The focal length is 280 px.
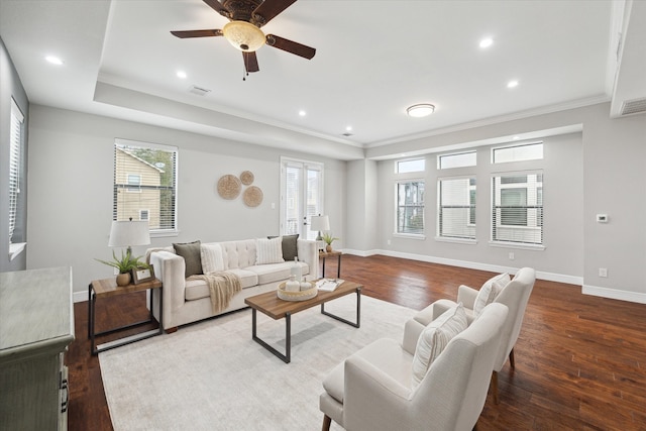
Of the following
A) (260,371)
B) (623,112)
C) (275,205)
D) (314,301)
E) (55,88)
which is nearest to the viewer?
(260,371)

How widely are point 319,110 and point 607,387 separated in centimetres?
474

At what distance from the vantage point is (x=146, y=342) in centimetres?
277

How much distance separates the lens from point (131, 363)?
2406 millimetres

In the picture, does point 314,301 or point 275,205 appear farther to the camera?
point 275,205

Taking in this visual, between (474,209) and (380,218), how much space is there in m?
2.54

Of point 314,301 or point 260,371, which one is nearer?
point 260,371

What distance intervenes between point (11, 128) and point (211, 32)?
239 cm

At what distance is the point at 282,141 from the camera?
19.0ft

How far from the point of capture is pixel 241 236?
19.0 ft

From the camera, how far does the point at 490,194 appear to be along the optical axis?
5953 mm

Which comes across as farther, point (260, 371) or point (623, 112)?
point (623, 112)

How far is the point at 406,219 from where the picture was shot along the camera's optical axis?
7.60m

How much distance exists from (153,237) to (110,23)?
3099 millimetres

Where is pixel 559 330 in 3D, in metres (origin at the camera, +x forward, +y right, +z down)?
(3.11, 2.60, 1.26)

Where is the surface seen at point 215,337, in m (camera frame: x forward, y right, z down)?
(2.87, -1.09, 1.24)

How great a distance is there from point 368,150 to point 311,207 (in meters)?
2.21

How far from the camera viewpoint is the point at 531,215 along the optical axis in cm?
549

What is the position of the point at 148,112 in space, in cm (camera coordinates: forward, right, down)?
(403, -248, -147)

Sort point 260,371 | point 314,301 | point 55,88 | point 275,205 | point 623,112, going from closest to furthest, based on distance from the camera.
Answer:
point 260,371
point 314,301
point 55,88
point 623,112
point 275,205

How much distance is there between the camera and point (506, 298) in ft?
5.92

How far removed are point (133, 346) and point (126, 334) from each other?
13.5 inches

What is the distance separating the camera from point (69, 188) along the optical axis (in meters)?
3.93
